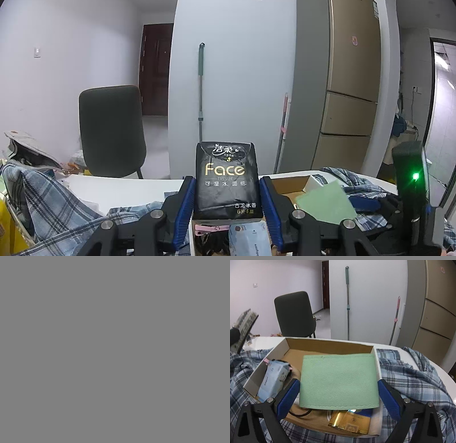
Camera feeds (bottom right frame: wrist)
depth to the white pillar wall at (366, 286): 927 millimetres
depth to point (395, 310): 1001 millimetres
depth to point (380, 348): 297 millimetres
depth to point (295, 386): 93 millimetres
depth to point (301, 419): 120 millimetres
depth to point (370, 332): 1262 millimetres
